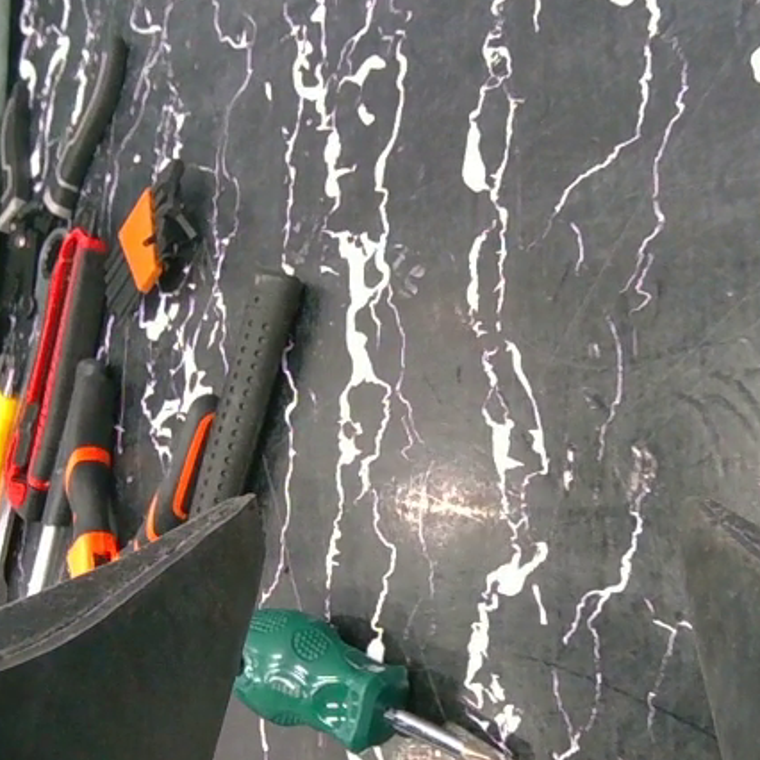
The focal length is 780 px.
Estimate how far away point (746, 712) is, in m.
0.113
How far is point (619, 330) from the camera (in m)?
0.222
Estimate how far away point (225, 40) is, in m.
0.372
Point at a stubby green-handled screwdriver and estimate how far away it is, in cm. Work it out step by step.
Location: (311, 682)
Edge pixels: (357, 751), (388, 666)
Size in pixels = sqrt((388 - 357)^2 + (751 - 666)^2) = 90 px
Actual size ≈ 2.5 cm
Depth = focal length * actual size / size in pixels = 780 * 2.5 / 90 = 21.7 cm
